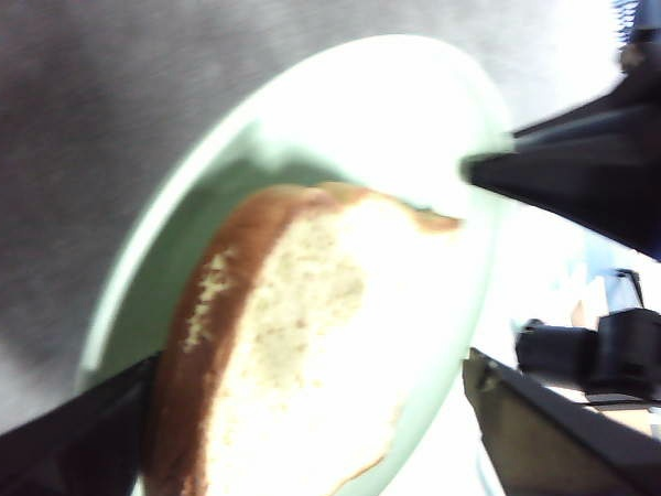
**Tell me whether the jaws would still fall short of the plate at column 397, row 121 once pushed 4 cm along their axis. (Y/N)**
Y

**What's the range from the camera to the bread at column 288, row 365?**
11.6 cm

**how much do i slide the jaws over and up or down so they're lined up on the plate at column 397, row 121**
Right 2.8 cm, up 5.7 cm

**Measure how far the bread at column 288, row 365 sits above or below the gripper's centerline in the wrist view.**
Up 0.9 cm

